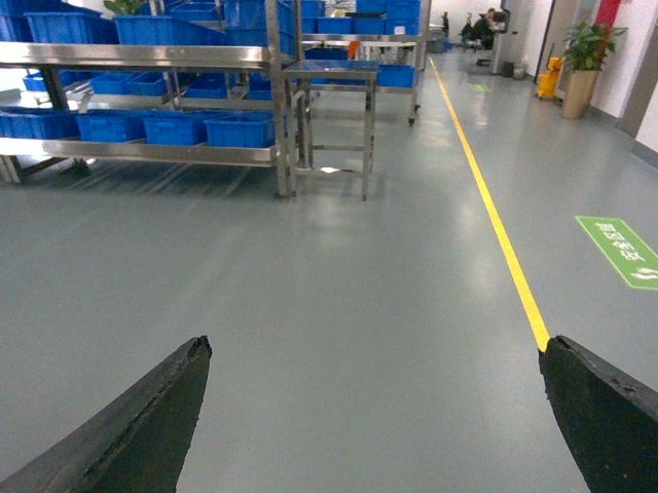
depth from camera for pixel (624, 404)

7.4 centimetres

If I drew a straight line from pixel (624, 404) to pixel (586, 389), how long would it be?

0.9 centimetres

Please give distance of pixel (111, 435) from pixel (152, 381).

1.4 centimetres

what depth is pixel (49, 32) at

220.1 centimetres

